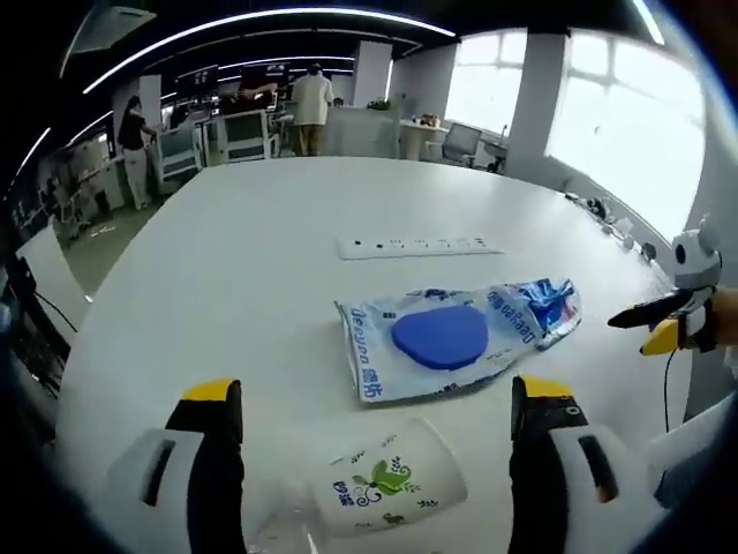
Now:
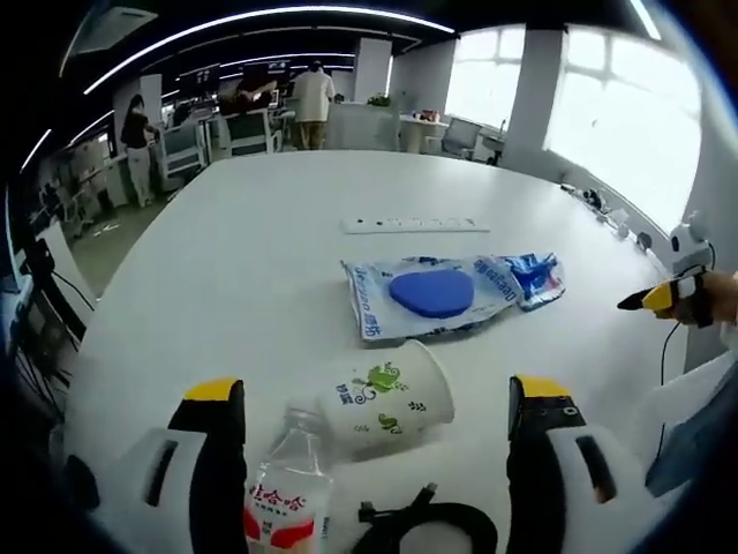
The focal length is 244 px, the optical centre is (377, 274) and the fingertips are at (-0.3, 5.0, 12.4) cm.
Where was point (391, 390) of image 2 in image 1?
[399, 492]
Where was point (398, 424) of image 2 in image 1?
[404, 518]
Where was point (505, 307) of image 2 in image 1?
[523, 352]
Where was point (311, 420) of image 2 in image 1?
[305, 506]
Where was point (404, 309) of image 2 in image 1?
[409, 360]
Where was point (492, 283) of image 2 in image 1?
[509, 321]
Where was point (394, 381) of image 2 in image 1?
[404, 482]
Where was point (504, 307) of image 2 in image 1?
[522, 352]
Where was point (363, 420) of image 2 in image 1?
[366, 519]
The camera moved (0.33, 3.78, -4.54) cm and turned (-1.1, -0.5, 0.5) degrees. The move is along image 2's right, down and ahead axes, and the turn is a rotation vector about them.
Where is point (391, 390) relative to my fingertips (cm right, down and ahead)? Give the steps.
Same point in image 1: (399, 492)
Lens distortion: too large to triangulate
Depth by eye ≈ 14.2 cm
Right of the camera ≈ 0.9 cm
Down from the camera ≈ 7.3 cm
From the fingertips = (right, down, depth) − fingertips = (0.9, 7.3, 14.2) − (-0.3, 5.0, 12.4) = (1.2, 2.3, 1.8) cm
If I closed now, would that point be between the fingertips? no
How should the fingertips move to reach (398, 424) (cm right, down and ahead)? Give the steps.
Same point in image 1: (404, 518)
Lens distortion: too large to triangulate
Depth by eye ≈ 13.4 cm
Right of the camera ≈ 1.3 cm
Down from the camera ≈ 9.5 cm
From the fingertips = (right, down, depth) − fingertips = (1.3, 9.5, 13.4) − (-0.3, 5.0, 12.4) = (1.6, 4.5, 1.0) cm
If I closed now, would that point be between the fingertips? no
